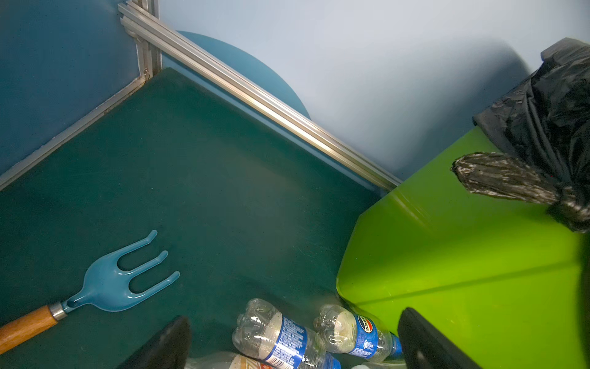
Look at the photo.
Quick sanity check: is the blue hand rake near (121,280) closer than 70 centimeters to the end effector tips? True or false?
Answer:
True.
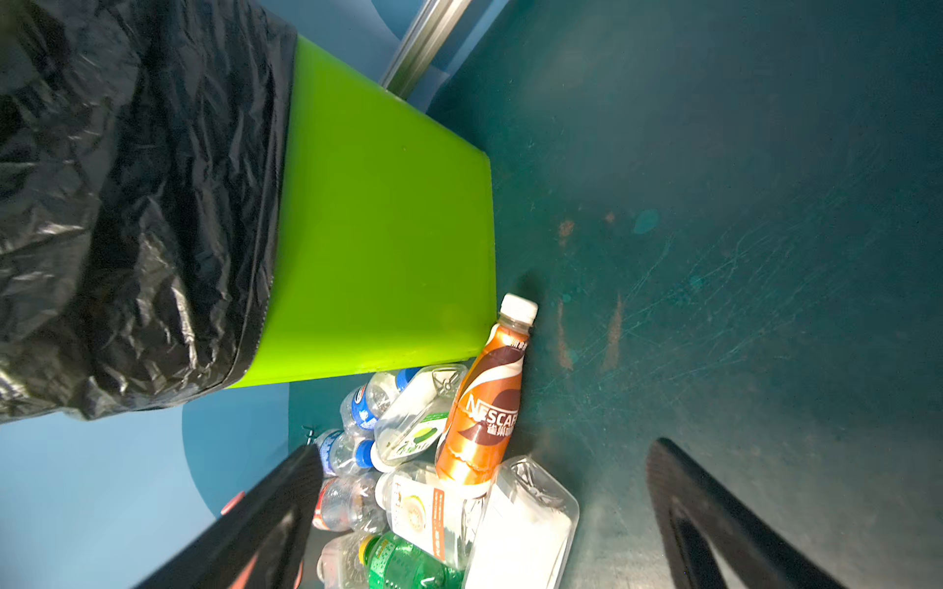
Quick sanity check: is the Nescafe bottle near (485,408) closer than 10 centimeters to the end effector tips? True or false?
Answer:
False.
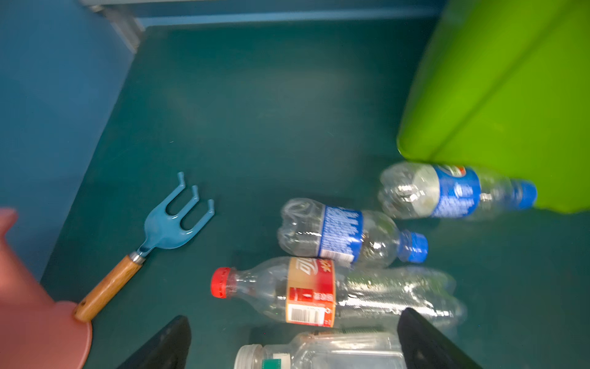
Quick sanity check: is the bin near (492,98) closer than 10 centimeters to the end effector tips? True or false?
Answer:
False.
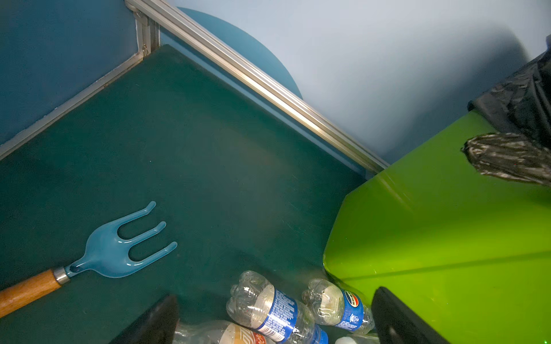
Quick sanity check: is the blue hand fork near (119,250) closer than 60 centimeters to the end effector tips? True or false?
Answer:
True.
